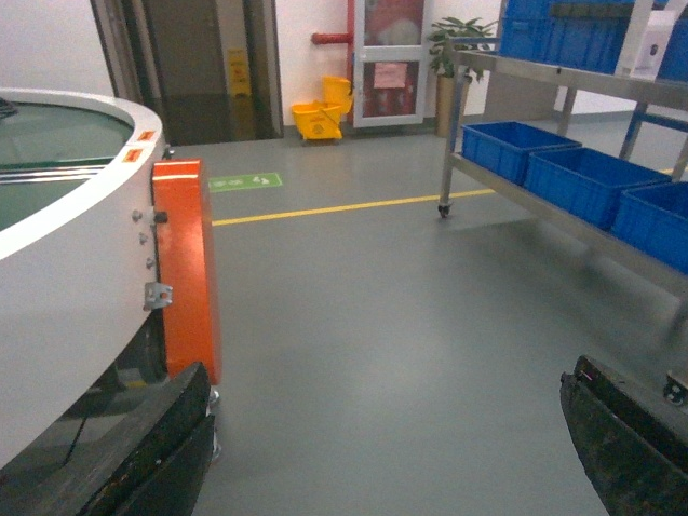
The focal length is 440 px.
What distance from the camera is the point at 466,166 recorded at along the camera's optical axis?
2.261 meters

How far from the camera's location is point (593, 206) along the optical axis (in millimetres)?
1576

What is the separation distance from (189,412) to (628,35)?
1.818 meters

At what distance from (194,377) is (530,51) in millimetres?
2234

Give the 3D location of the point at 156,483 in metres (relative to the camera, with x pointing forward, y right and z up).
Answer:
(0.077, -0.033, -0.040)

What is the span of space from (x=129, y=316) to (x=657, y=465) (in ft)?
2.493

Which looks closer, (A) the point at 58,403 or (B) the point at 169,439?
(B) the point at 169,439

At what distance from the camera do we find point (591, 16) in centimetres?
157.2

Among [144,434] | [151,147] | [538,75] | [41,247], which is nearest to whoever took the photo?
[144,434]

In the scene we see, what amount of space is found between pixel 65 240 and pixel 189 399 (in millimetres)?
591

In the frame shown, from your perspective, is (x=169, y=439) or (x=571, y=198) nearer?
(x=169, y=439)

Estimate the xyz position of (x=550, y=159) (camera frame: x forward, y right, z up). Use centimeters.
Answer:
(192.6, 91.8, 44.1)

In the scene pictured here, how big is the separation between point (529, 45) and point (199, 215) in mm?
1782

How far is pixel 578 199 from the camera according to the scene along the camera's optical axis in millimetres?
1637

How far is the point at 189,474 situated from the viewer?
0.121m

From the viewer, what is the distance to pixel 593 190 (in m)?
1.565

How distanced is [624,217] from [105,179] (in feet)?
5.060

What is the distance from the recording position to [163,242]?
0.805 m

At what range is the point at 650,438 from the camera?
0.075 meters

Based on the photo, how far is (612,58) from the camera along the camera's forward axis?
1.523 metres

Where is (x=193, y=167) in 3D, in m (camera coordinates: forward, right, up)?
(0.839, -0.285, 0.172)

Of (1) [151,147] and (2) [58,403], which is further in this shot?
(1) [151,147]

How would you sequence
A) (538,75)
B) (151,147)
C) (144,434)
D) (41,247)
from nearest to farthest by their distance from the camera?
1. (144,434)
2. (41,247)
3. (151,147)
4. (538,75)
